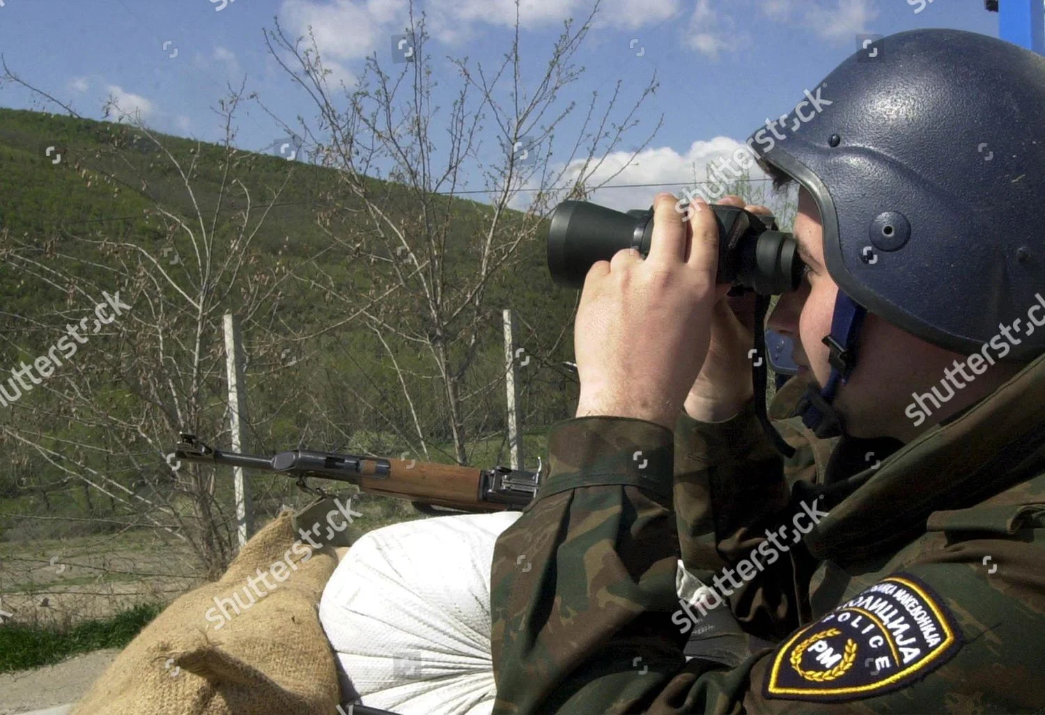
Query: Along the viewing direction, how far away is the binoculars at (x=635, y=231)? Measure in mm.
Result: 932 millimetres
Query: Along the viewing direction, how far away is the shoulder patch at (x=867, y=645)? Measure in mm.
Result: 772 millimetres
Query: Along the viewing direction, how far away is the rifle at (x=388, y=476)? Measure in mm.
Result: 1805 millimetres
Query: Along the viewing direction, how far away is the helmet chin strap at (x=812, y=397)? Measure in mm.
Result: 961 millimetres
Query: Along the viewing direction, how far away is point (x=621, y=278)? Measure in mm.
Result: 876 millimetres
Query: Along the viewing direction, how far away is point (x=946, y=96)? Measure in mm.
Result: 913 millimetres
